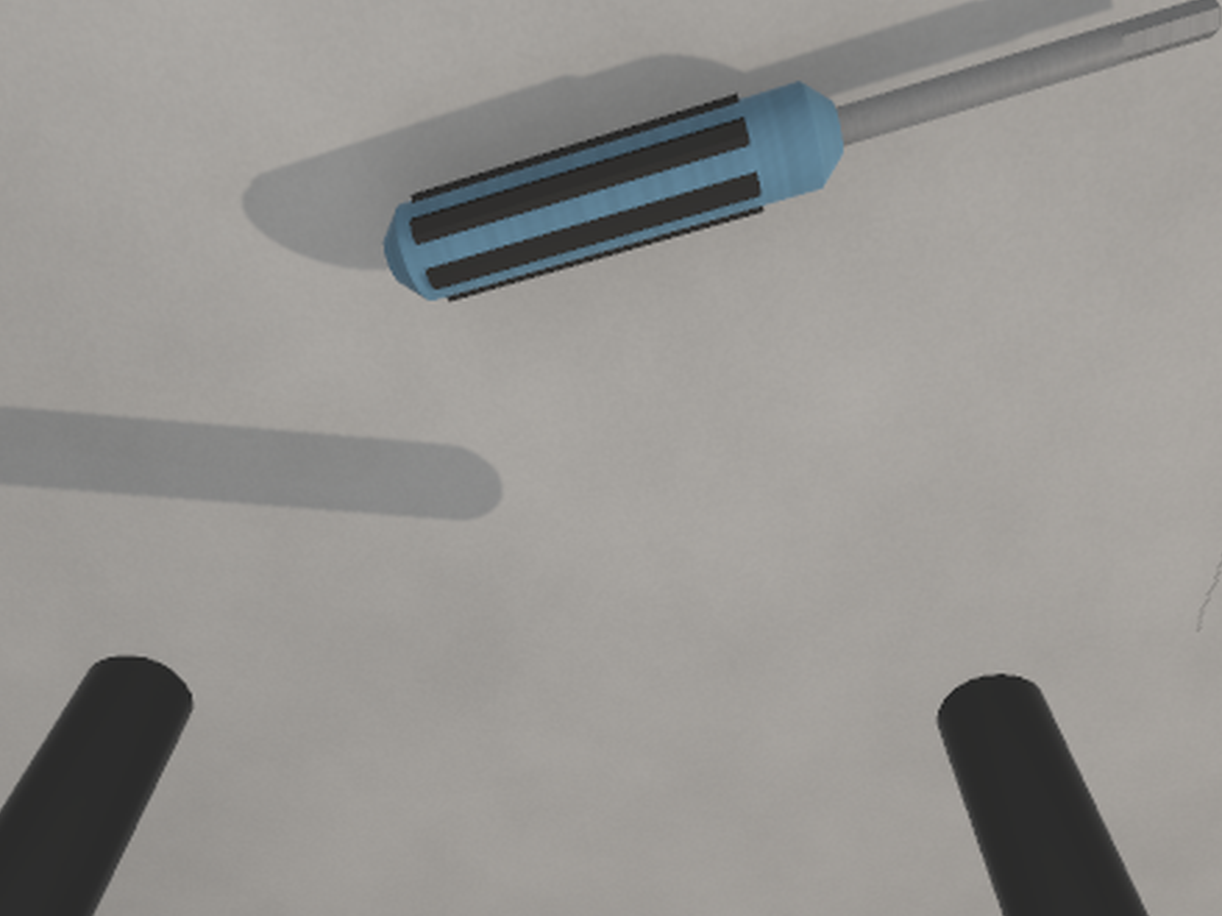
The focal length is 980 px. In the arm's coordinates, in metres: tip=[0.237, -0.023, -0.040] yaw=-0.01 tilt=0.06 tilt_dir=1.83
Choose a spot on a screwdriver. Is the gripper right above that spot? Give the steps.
Screwdriver: pixel (713, 162)
Going straight down, the gripper lands at: (582, 523)
Gap right in the picture: about 0.015 m
Gap up in the picture: about 0.056 m
Picture right, in the arm's axes = (cos(yaw), sin(yaw)) = (cos(-0.01), sin(-0.01)) = (1.000, -0.010)
Picture up, in the arm's axes = (-sin(yaw), cos(yaw)) = (0.010, 1.000)
Move = gap right * picture right + gap up * picture up = 0.015 * (1.000, -0.010) + 0.056 * (0.010, 1.000) = (0.016, 0.056) m
Goal = tip + move = (0.237, -0.023) + (0.016, 0.056) = (0.253, 0.033) m
Length of the move = sqrt(0.016^2 + 0.056^2) = 0.058 m
Lined up (within 0.02 m)? 0.058 >= 0.02, so no
